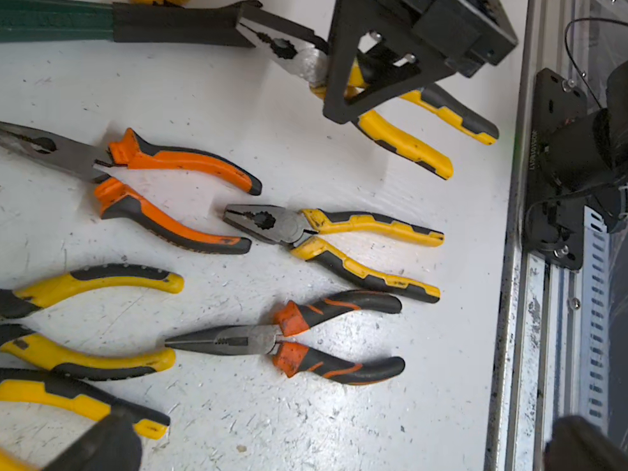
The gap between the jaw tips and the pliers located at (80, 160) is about 22 cm.
